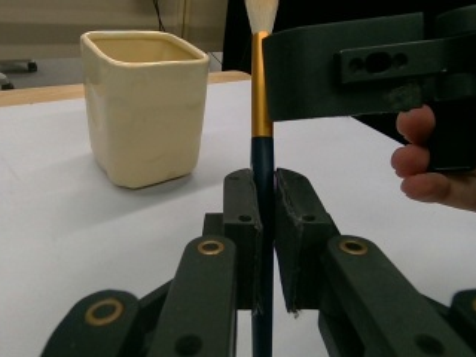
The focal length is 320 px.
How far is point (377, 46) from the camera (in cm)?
7.7
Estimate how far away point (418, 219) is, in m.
0.308
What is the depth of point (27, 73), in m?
1.802
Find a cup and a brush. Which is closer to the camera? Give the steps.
Cup: at (146, 69), depth ≈ 21.1 cm
Brush: at (259, 158), depth ≈ 9.4 cm
Compare the depths: 9.4 < 21.1
Closer to the camera: brush
